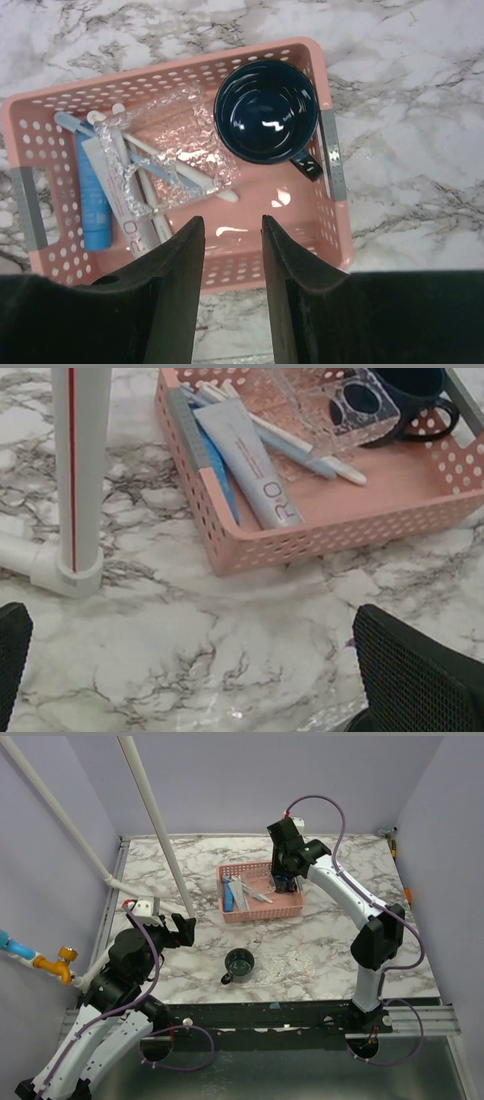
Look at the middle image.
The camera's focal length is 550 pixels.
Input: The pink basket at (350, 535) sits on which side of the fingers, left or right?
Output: right
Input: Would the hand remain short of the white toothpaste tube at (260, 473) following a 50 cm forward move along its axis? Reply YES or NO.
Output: NO
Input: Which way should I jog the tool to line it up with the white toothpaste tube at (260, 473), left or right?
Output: right
